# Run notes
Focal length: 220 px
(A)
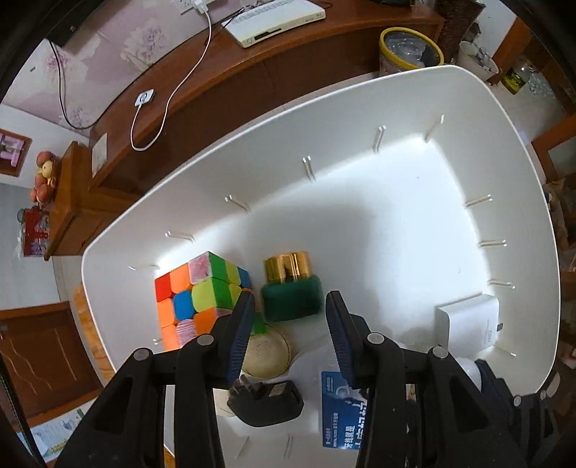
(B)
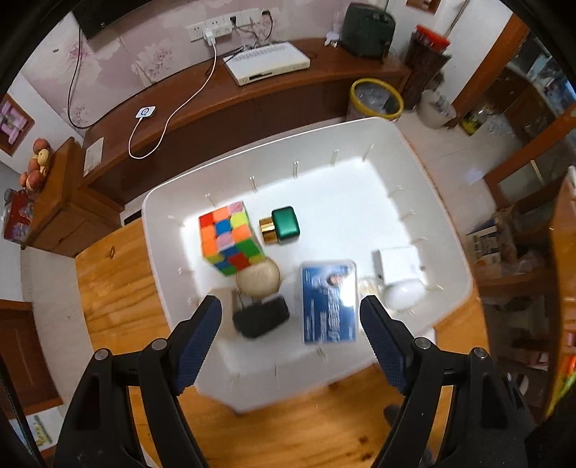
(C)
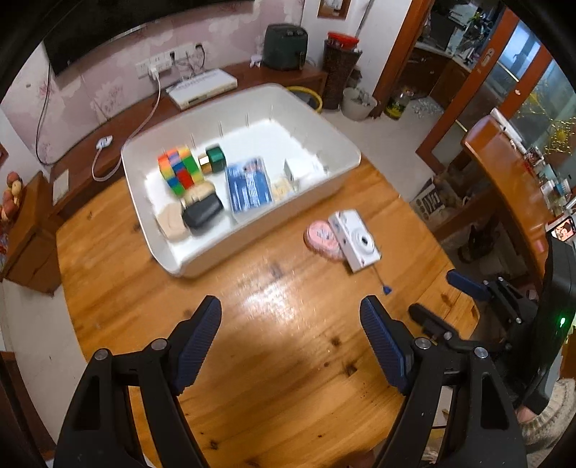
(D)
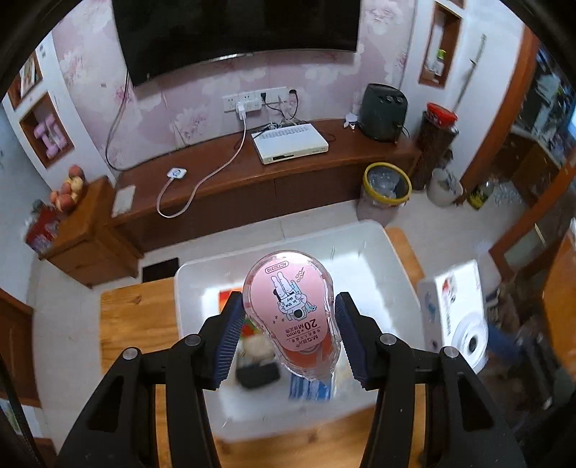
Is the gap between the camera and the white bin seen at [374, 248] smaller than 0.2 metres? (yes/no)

no

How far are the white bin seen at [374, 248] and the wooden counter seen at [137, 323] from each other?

0.416 metres

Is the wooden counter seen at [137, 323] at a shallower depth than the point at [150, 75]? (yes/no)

yes

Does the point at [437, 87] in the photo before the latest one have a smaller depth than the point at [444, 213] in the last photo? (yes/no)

no

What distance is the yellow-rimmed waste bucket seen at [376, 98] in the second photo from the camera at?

0.782 metres

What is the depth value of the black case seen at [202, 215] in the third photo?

0.268 metres

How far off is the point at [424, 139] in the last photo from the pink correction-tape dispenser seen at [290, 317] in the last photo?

1.317 metres

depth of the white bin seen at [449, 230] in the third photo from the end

0.191 metres

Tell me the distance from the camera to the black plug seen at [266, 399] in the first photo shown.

0.124 metres

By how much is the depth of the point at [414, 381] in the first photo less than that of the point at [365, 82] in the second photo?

0.704 metres

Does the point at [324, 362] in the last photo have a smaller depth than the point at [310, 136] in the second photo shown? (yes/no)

yes

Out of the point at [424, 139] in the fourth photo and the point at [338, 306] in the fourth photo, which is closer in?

the point at [338, 306] in the fourth photo

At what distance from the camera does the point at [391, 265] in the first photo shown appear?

0.149 metres

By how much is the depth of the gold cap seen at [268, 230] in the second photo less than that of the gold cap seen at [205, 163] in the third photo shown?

0.074 metres

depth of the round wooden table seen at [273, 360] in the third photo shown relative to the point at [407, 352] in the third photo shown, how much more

0.181 metres

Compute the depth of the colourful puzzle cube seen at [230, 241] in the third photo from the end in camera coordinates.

0.199 metres

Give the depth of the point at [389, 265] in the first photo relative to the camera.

0.149 metres

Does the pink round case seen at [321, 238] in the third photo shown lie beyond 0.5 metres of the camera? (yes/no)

no

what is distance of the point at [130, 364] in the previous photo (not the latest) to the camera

0.061 metres

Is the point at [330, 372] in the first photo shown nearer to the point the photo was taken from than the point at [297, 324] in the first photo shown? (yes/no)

yes

